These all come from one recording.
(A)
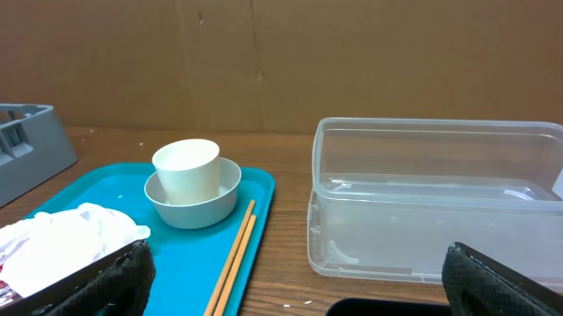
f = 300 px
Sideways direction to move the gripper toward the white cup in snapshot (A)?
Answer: left
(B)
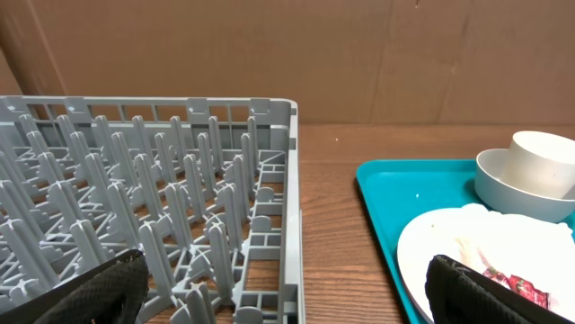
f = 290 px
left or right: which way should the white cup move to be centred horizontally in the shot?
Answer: left
